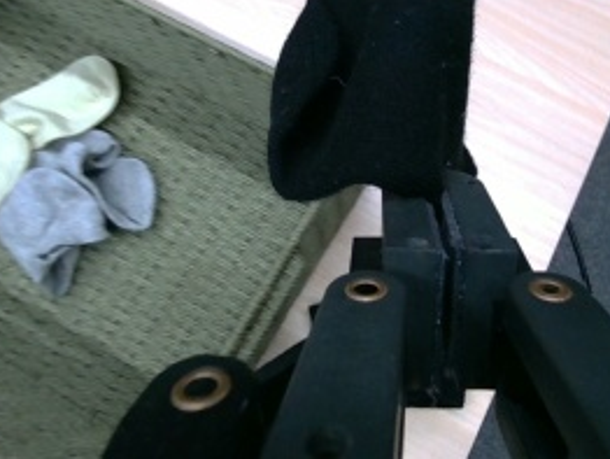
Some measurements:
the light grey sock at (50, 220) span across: 6 cm
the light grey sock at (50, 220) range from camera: 37 cm
